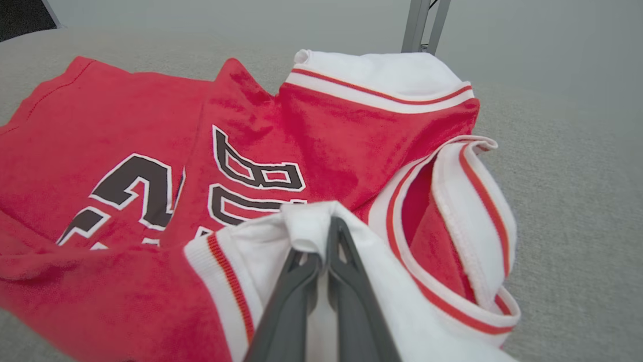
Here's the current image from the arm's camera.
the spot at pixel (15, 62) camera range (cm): 32.0
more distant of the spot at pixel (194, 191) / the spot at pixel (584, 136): spot at pixel (584, 136)
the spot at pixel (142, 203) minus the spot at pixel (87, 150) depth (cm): -3.1
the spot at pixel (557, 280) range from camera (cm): 14.7
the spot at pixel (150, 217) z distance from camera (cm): 15.3
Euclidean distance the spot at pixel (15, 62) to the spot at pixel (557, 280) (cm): 55.4
